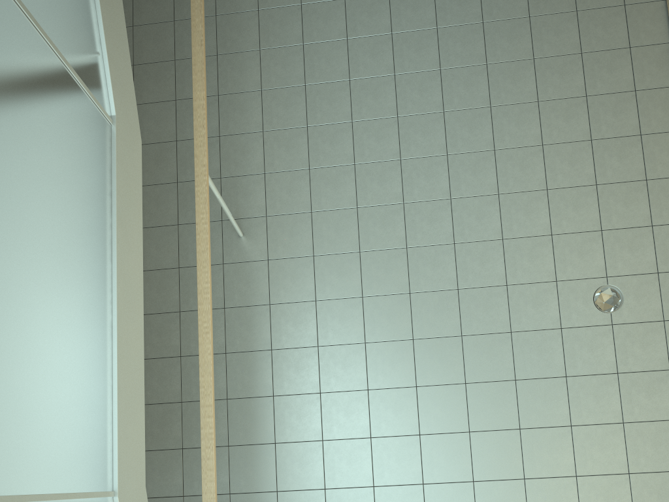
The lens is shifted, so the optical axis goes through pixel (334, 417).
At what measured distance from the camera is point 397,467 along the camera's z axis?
144 inches

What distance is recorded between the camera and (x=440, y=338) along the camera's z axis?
12.2ft

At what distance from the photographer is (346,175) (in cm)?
391

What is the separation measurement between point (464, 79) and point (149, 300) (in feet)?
8.91

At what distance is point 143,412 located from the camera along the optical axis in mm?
2381

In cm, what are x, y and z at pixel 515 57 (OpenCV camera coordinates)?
(127, -252, 389)

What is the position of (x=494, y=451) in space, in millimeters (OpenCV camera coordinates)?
(1038, 221, 3605)

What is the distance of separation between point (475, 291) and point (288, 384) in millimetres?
1407

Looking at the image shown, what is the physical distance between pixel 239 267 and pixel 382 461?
5.55 feet

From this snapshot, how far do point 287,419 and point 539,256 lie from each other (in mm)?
2011

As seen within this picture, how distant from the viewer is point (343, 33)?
404 cm

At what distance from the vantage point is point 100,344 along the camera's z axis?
2.09 meters

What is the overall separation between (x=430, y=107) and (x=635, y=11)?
1.54m

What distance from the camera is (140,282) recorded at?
7.99ft

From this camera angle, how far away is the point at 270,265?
3.89 m

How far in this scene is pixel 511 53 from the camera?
12.8 feet

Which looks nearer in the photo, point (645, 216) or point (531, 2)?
point (645, 216)

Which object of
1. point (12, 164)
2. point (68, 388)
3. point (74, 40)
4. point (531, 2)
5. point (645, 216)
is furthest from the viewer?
point (531, 2)

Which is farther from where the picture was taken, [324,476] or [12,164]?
[324,476]

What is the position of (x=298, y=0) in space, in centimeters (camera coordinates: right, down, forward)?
(-27, -308, 410)

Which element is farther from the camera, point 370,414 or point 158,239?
point 158,239

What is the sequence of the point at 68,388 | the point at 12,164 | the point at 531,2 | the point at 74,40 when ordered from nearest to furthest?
the point at 12,164, the point at 68,388, the point at 74,40, the point at 531,2

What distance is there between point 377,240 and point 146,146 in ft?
6.12
